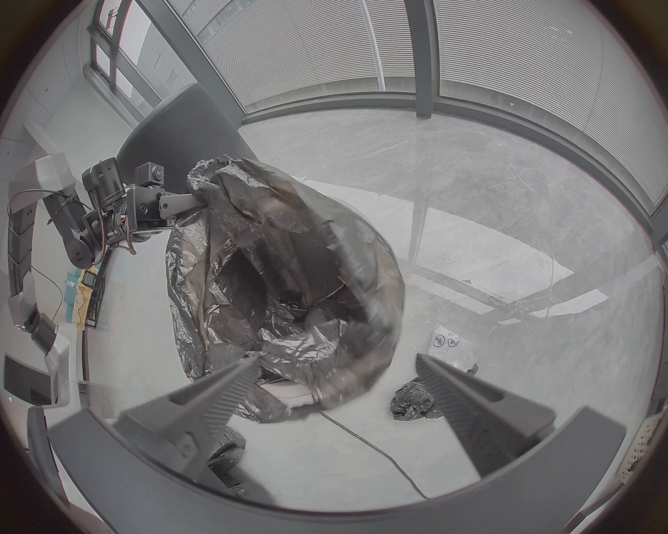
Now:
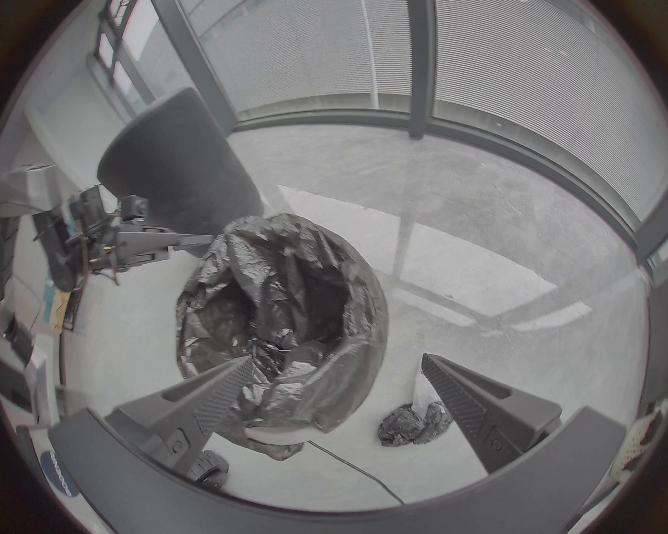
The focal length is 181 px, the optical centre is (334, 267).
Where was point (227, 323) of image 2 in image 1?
[246, 293]
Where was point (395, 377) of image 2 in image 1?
[408, 350]
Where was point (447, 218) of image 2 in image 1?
[458, 194]
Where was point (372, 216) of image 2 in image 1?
[383, 194]
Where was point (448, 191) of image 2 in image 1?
[458, 168]
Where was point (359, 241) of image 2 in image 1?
[370, 219]
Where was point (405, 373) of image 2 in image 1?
[418, 346]
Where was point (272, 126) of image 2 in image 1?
[280, 116]
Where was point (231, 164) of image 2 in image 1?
[243, 153]
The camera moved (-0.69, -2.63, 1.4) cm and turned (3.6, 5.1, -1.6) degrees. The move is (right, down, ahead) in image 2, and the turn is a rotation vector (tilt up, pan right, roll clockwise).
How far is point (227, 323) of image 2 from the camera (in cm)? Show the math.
In image 1: (246, 293)
Lens distortion: too large to triangulate
Depth ≈ 23.1 cm
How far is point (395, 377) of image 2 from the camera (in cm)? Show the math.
In image 1: (408, 350)
Lens distortion: too large to triangulate
Depth ≈ 30.5 cm
